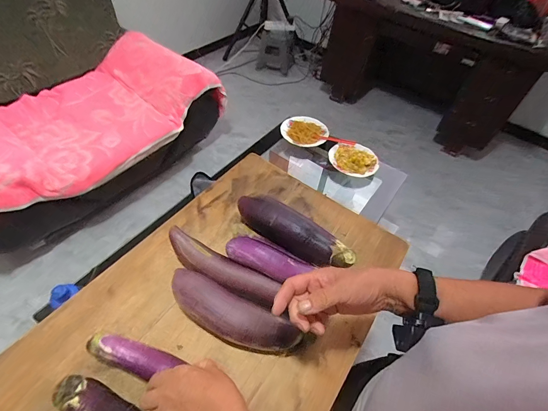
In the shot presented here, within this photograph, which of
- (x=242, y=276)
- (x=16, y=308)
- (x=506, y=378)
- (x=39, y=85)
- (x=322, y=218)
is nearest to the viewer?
(x=506, y=378)

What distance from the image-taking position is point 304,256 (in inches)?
20.36

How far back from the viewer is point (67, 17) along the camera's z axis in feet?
4.557

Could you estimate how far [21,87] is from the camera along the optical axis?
1361mm

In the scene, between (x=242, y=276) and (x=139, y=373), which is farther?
(x=242, y=276)

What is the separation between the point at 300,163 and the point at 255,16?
1.776 metres

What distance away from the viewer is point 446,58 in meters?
2.034

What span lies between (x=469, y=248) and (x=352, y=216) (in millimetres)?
1278

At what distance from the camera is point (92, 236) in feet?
4.630

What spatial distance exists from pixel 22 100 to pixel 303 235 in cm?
154.1

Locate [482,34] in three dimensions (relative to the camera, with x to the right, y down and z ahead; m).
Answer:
(1.110, -0.907, 1.607)

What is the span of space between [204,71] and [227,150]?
1.838 feet

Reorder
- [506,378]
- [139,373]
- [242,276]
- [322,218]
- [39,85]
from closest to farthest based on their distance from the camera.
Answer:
[506,378] < [139,373] < [242,276] < [322,218] < [39,85]

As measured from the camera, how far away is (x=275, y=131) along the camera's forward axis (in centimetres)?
127.3

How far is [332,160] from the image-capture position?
4.001 ft

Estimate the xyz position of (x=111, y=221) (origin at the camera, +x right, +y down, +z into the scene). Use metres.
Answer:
(-0.771, 0.076, 1.441)

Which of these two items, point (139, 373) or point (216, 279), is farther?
point (216, 279)

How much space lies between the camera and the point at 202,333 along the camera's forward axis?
49.6 centimetres

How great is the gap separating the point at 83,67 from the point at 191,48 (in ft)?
3.871

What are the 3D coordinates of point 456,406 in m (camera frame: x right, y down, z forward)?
(0.132, 0.145, 0.223)

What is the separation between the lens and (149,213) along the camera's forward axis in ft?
4.997

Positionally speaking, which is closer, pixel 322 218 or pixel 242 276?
pixel 242 276

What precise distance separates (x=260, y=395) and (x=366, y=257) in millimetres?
307
